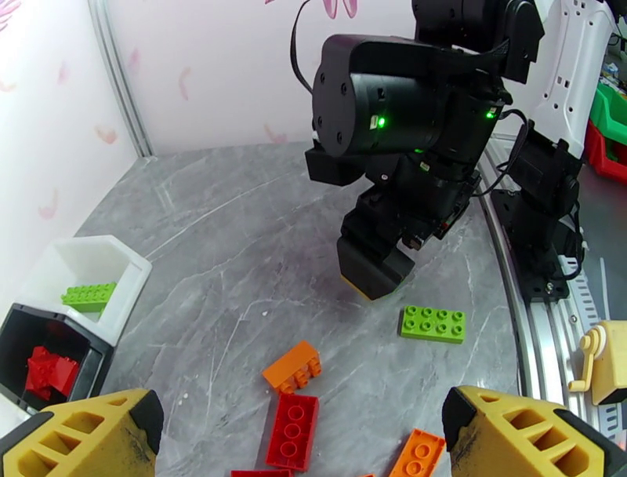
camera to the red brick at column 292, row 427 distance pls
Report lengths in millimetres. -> 235 mm.
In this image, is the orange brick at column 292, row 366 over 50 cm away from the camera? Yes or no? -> No.
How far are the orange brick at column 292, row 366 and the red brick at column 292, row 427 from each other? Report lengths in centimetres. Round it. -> 5 cm.
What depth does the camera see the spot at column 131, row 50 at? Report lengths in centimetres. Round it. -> 56 cm.
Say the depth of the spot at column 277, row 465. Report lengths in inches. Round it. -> 8 in.
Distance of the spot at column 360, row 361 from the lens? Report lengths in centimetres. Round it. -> 29 cm.
